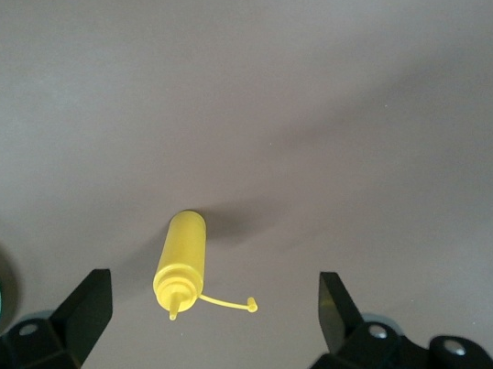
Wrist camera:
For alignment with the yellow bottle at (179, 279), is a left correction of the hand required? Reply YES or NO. YES
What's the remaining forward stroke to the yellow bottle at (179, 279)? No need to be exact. 156 mm
